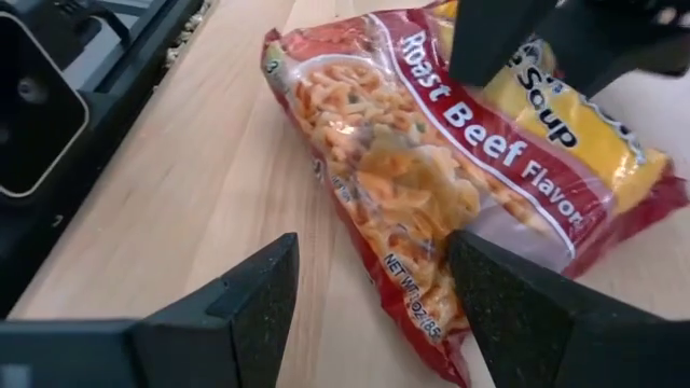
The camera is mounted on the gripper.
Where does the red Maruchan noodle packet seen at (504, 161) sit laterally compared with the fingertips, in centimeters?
Right: 3.5cm
